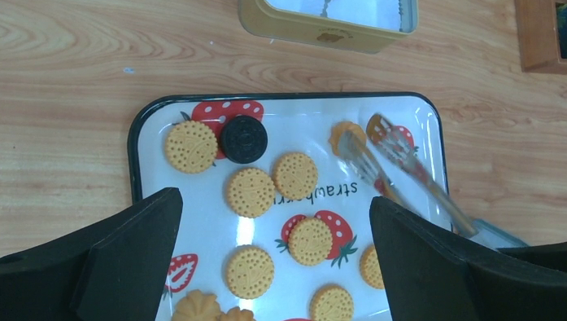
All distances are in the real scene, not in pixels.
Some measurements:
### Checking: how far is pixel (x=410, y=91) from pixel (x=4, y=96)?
402 mm or so.

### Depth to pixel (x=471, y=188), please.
About 471 mm from the camera.

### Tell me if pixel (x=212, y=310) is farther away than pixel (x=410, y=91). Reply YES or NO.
NO.

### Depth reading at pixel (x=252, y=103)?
The camera is 342 mm from pixel (x=252, y=103).

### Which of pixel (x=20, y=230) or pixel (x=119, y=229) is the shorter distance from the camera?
Pretty sure it's pixel (x=119, y=229).

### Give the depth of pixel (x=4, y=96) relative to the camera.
272 mm or so.

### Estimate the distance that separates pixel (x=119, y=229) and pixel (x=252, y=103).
My estimate is 258 mm.

